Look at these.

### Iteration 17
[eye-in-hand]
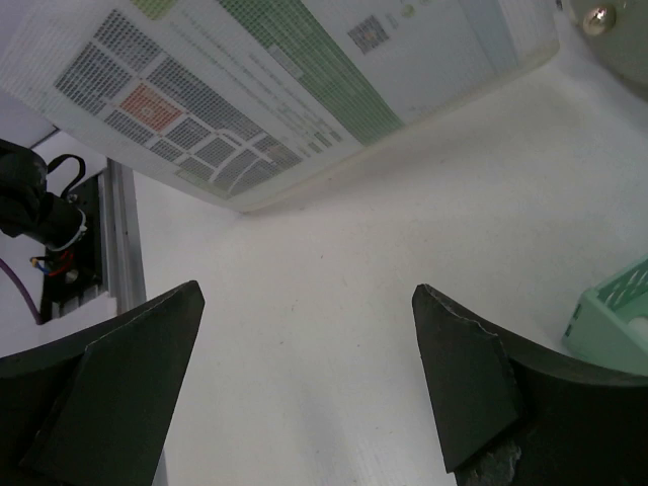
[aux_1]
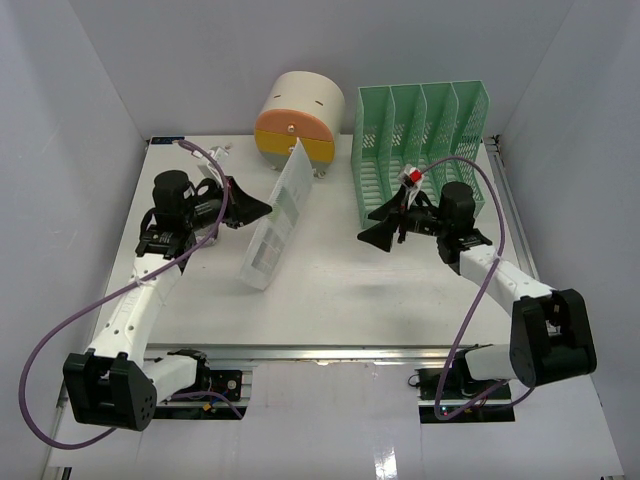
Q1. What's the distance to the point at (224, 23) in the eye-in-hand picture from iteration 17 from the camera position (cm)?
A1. The distance between the lens and the point at (224, 23) in the eye-in-hand picture from iteration 17 is 23.5 cm.


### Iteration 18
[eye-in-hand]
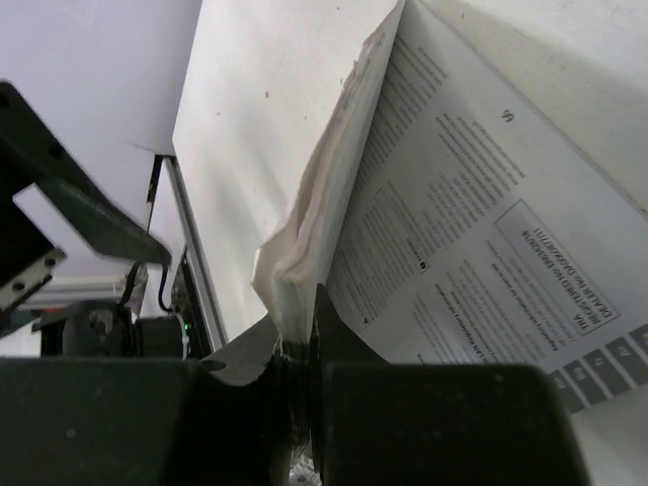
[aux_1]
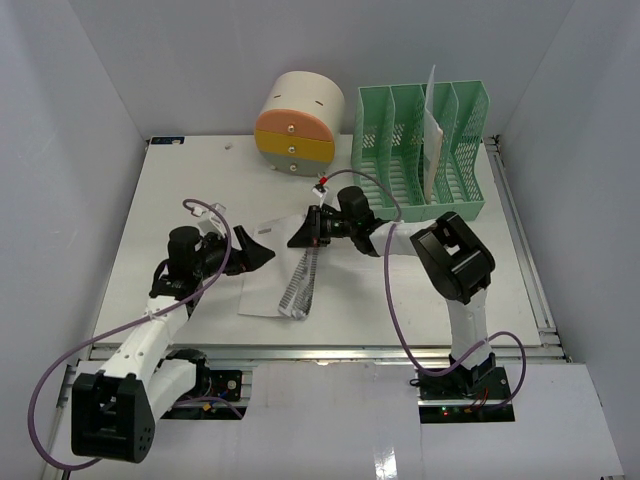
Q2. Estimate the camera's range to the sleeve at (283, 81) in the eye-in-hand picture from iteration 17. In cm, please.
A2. The distance from the camera to the sleeve at (283, 81) in the eye-in-hand picture from iteration 17 comes out to 27.2 cm.

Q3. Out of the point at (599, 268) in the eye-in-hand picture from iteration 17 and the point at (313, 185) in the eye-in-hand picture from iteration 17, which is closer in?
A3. Between the point at (599, 268) in the eye-in-hand picture from iteration 17 and the point at (313, 185) in the eye-in-hand picture from iteration 17, the one more in the foreground is the point at (599, 268) in the eye-in-hand picture from iteration 17.

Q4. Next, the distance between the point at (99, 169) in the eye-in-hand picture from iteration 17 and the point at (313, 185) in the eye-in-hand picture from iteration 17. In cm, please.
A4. Measured in 3D, the distance from the point at (99, 169) in the eye-in-hand picture from iteration 17 to the point at (313, 185) in the eye-in-hand picture from iteration 17 is 38.5 cm.

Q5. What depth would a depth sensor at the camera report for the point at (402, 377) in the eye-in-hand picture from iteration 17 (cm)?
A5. Relative to the camera, the point at (402, 377) in the eye-in-hand picture from iteration 17 sits at a depth of 30.6 cm.

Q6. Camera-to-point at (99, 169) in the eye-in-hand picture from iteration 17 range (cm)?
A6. From the lens, the point at (99, 169) in the eye-in-hand picture from iteration 17 is about 61.1 cm away.

